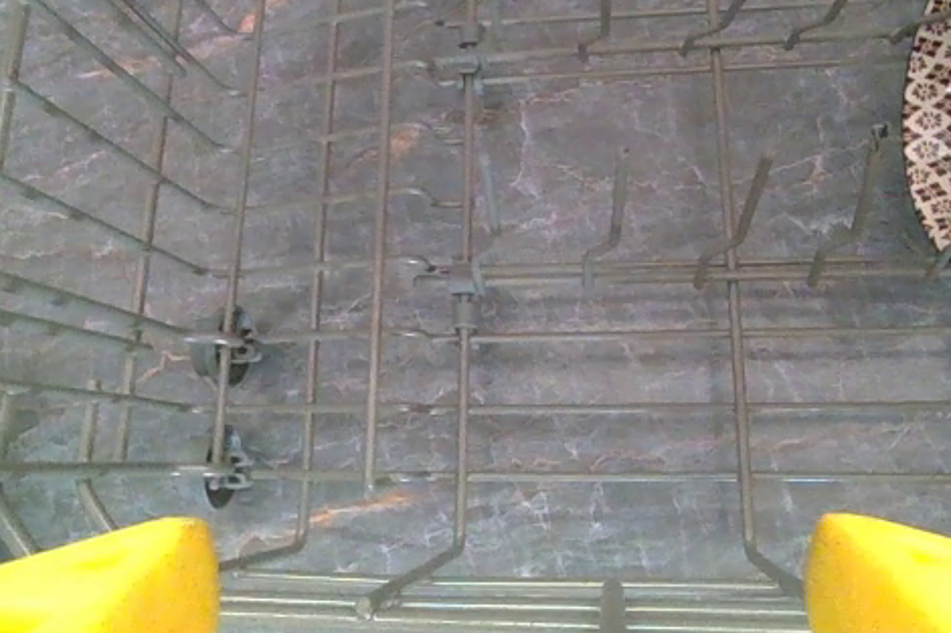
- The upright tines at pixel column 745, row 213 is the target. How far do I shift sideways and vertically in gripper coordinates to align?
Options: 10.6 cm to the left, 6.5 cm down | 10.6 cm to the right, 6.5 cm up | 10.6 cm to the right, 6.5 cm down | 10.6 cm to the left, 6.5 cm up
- 10.6 cm to the right, 6.5 cm down
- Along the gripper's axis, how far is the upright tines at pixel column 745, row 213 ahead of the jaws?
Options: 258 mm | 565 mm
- 258 mm
